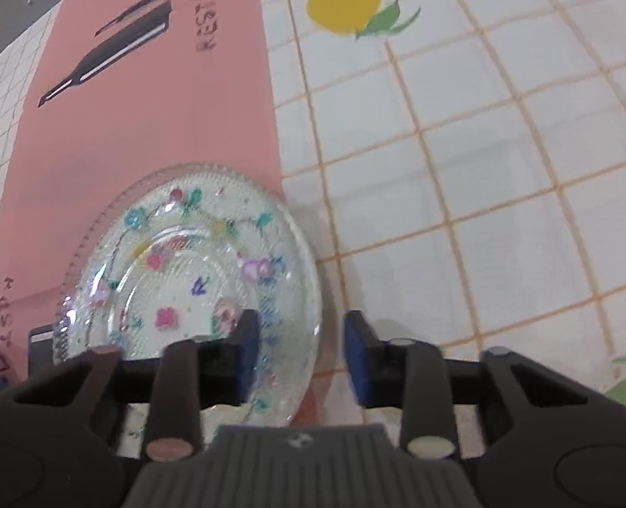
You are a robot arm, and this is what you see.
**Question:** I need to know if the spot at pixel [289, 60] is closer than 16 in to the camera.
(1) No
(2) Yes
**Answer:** 2

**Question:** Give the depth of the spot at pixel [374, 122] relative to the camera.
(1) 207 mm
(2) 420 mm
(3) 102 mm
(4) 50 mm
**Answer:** 1

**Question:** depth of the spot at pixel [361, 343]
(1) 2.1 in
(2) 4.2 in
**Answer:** 2

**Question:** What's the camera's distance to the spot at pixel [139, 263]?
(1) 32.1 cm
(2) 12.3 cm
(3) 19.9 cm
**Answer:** 3

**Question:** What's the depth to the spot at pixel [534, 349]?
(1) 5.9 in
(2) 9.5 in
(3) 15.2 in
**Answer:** 1

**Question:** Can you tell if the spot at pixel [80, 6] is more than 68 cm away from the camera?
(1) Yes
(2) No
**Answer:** 2

